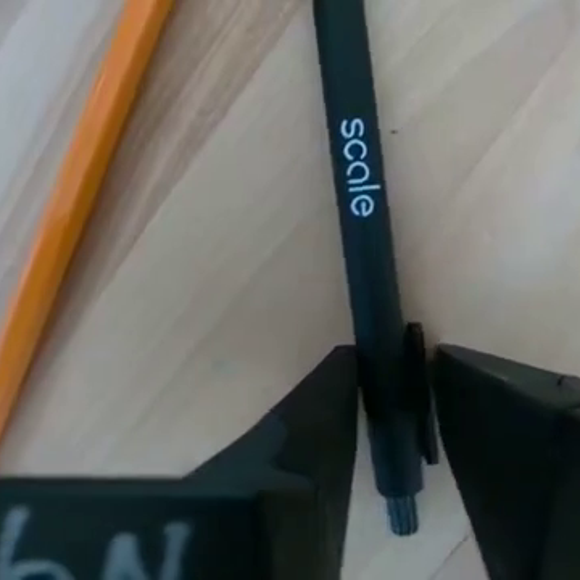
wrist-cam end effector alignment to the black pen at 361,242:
left 8 mm; up 30 mm
